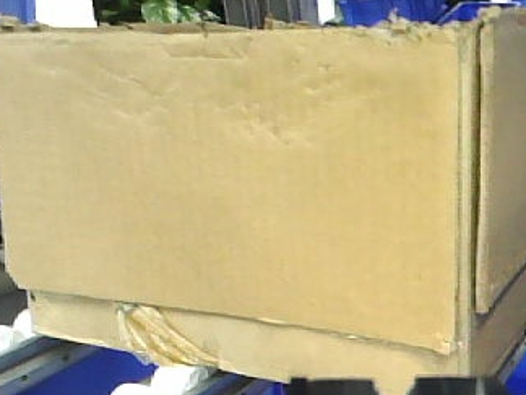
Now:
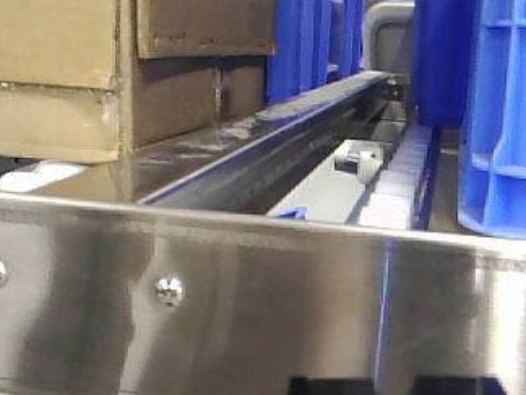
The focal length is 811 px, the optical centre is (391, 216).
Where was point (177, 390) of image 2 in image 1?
out of view
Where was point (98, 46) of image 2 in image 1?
[439, 309]
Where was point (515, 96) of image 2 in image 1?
out of view
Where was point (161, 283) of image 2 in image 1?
out of view
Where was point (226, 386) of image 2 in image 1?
out of view
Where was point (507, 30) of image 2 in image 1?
out of view
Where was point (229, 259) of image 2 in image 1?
out of view
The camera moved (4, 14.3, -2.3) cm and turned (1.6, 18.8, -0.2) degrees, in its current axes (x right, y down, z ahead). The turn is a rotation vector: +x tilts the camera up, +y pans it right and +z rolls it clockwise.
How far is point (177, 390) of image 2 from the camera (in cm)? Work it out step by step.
Same point in image 1: out of view, so can't triangulate
Depth by eye ≈ 26.1 cm
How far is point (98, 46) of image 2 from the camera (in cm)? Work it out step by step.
Same point in image 1: (439, 309)
Lens distortion: small
With the camera's turn undone = (439, 309) rotated by (-1.6, -18.8, 0.2) degrees = (167, 336)
Shift in y = 336 − 46 = 290 px
Pixels from centre = 336 − 216 = 120 px
Depth = (focal length × move down − pixels from centre × move ahead) / shift = (811 × 14.3 − 120 × (-2.3)) / 290 = (11597.3 − (-276)) / 290 = 11873.3 / 290 = 40.9 cm
